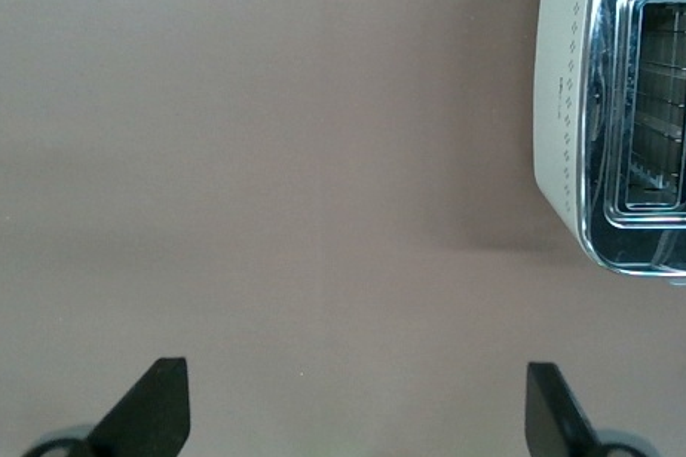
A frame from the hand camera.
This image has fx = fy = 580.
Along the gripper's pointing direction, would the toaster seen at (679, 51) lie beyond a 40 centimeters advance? No
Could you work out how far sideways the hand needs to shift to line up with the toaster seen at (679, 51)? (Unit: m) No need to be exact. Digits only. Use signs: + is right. 0.21
